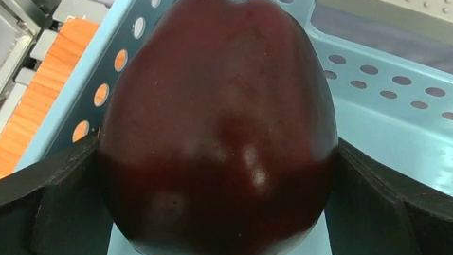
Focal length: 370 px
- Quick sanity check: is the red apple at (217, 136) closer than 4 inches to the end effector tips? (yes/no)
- yes
